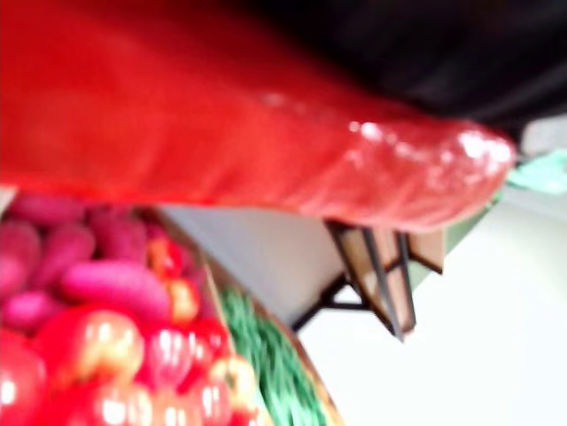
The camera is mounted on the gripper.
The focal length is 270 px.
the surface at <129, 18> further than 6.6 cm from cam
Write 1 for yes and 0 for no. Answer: 1
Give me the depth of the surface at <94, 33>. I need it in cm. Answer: 10.0 cm.
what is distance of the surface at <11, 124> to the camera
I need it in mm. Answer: 101 mm.
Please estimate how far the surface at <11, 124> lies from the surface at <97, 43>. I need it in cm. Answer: 4.5 cm.
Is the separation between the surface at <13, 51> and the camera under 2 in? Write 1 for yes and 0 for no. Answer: 0
